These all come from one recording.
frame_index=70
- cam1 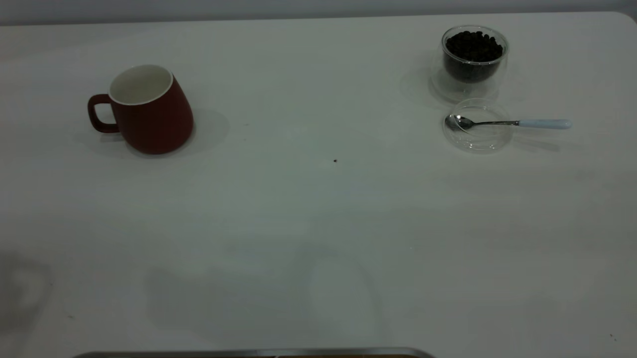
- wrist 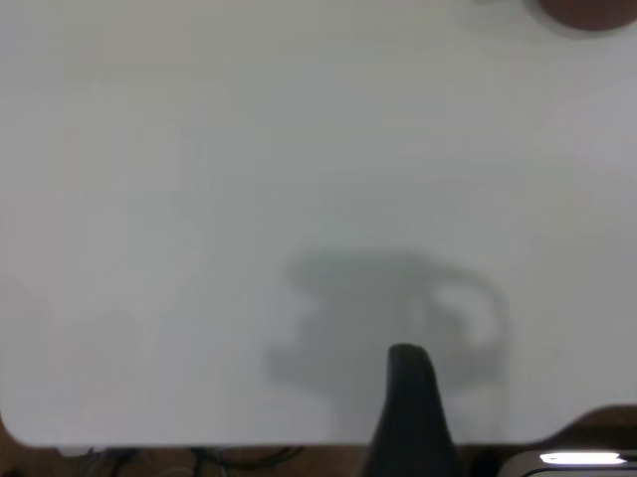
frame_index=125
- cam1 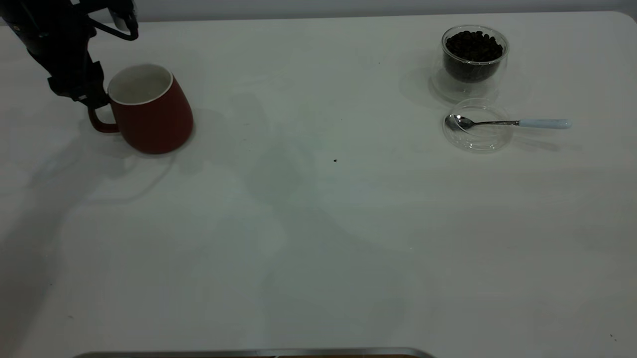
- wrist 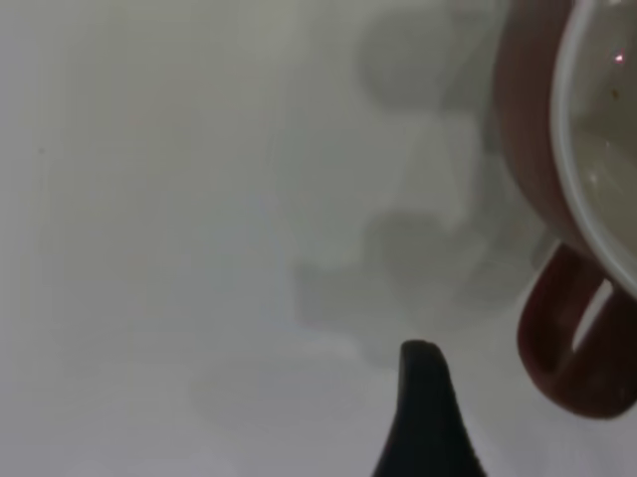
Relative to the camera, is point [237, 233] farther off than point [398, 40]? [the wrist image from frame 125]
Yes.
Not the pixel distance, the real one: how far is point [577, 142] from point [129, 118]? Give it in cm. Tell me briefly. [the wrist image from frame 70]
The real-world distance between point [577, 142] and point [129, 118] is approximately 33.9 centimetres.
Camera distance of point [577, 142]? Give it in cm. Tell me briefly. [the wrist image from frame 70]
The range from the camera to point [577, 142] is 43.3 centimetres.
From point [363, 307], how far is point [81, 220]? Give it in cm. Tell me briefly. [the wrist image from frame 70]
The straight-line distance between point [363, 307] and point [81, 220] is 23.6 centimetres.
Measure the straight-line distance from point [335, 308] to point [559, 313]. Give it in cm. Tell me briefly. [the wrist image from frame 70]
The estimated distance from point [559, 313] to point [335, 308] is 15.8 centimetres.
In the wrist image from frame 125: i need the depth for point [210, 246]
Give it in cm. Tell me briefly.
The distance from the camera to point [210, 246] is 24.3 centimetres.
